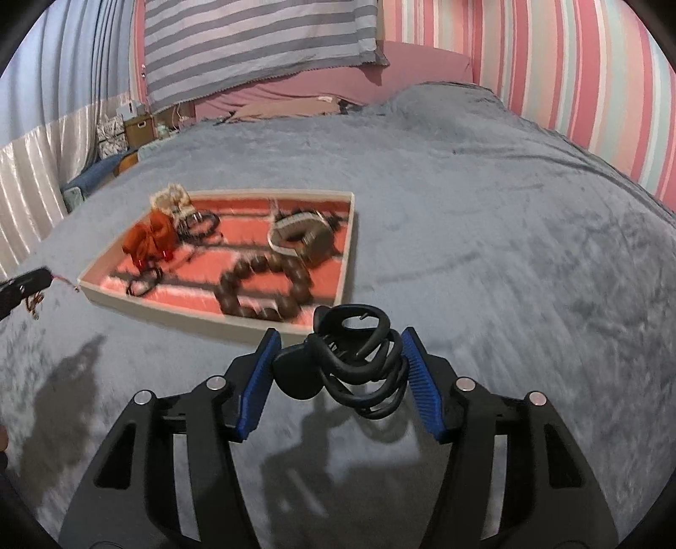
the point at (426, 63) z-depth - 128.4 centimetres
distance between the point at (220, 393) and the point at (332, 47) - 185.9 centimetres
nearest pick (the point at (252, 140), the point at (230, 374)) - the point at (230, 374)
